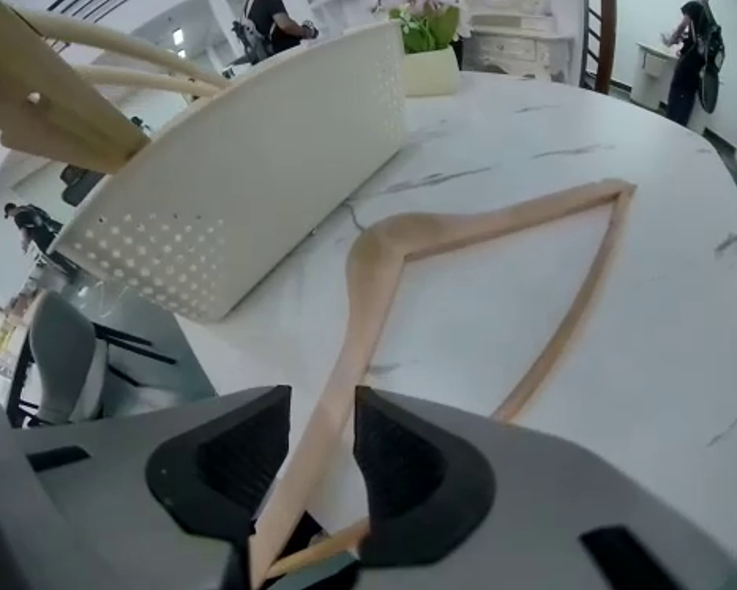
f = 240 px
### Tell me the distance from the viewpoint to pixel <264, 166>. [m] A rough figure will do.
About 0.14 m

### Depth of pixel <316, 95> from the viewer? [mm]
About 138 mm

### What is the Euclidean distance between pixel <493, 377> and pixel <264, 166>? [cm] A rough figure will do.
About 20 cm

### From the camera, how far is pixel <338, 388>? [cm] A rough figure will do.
About 15 cm

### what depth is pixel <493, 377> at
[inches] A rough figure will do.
About 5 in

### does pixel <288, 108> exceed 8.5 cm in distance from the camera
Yes

